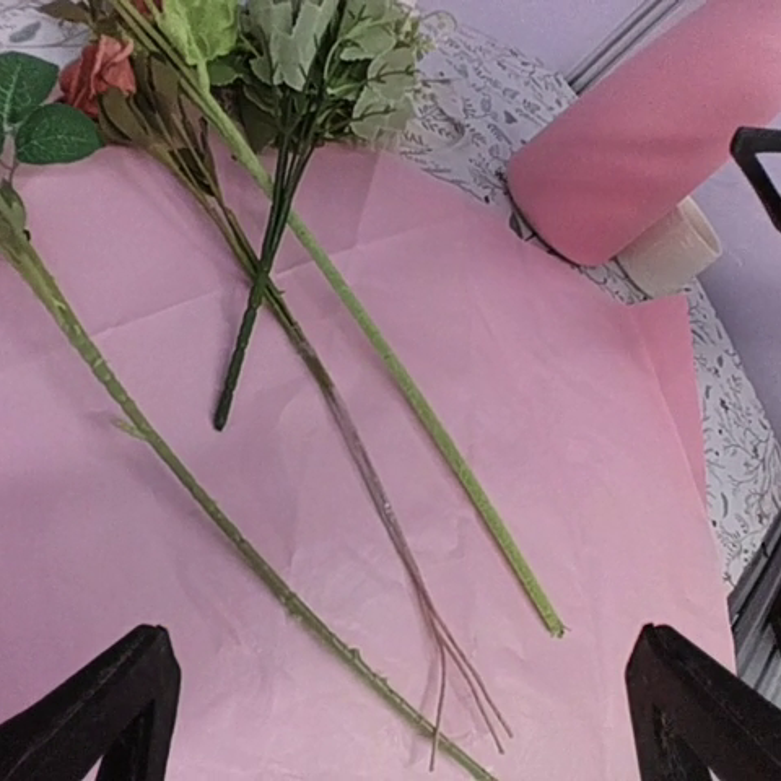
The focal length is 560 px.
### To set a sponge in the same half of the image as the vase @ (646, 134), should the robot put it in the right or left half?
Right.

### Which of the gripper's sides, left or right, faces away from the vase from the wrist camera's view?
Left.

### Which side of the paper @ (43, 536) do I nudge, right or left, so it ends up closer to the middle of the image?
Left.

